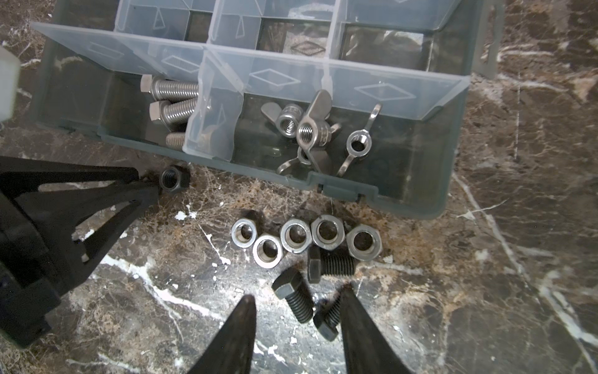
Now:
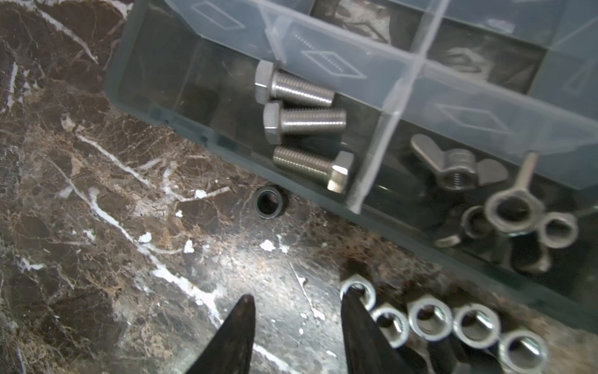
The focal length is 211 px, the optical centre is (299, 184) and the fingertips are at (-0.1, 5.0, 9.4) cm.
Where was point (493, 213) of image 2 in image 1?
[299, 139]
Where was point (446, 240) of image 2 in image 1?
[282, 166]
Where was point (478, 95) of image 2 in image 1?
[255, 59]
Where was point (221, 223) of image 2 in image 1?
[145, 207]
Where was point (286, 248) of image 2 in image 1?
[194, 214]
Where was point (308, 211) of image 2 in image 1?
[206, 181]
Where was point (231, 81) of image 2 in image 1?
[138, 97]
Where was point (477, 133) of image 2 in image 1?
[288, 89]
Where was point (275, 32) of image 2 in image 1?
[141, 52]
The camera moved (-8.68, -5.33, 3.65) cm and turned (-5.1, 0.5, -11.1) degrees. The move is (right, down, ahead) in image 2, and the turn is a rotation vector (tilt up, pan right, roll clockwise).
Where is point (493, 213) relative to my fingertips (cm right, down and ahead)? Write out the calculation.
In image 1: (299, 139)
Lens distortion: small
With the camera's turn undone = (299, 139) rotated by (5.1, -0.5, 11.1) degrees = (308, 120)
Shift in x = 308 - 493 = -185 px
Pixels from centre = 308 - 299 = 9 px
Depth = (focal length · move right - pixels from centre · move ahead) / shift = (211 · (-8.68) - 9 · 3.65) / (-185) = (-1831.48 - 32.85) / (-185) = -1864.33 / (-185) = 10.1 cm
Right of the camera = (x - centre x) · depth / focal length = (493 - 299) · 10.1 / 211 = 9.3 cm
Down from the camera = (y - centre y) · depth / focal length = (213 - 184) · 10.1 / 211 = 1.4 cm
Offset = (right, down, depth) - fingertips = (9.3, 1.4, 10.1) - (-0.1, 5.0, 9.4) = (9.4, -3.6, 0.7) cm
Between the fingers? no
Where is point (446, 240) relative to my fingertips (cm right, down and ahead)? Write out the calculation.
In image 1: (282, 166)
Lens distortion: small
With the camera's turn undone = (282, 166) rotated by (5.1, -0.5, 11.1) degrees = (286, 144)
Shift in x = 286 - 446 = -160 px
Pixels from centre = 286 - 299 = -13 px
Depth = (focal length · move right - pixels from centre · move ahead) / shift = (211 · (-8.68) - (-13) · 3.65) / (-160) = (-1831.48 - (-47.45)) / (-160) = -1784.03 / (-160) = 11.2 cm
Right of the camera ≈ 7.9 cm
Down from the camera ≈ 2.8 cm
Offset = (right, down, depth) - fingertips = (7.9, 2.8, 11.2) - (-0.1, 5.0, 9.4) = (8.0, -2.2, 1.8) cm
Between the fingers? no
